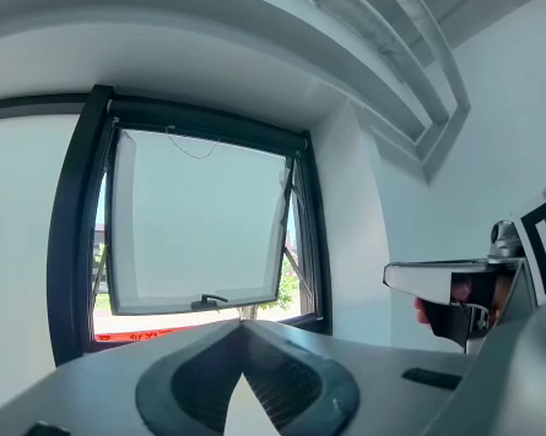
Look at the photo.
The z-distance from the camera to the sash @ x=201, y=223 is 76 cm.
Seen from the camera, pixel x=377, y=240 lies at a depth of 59 cm.
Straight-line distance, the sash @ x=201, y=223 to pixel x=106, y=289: 50 cm.
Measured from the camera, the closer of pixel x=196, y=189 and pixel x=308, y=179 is pixel x=196, y=189.
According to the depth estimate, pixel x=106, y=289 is 54 cm from the camera.
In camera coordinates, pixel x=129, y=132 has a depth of 56 cm.
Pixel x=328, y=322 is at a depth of 71 cm.
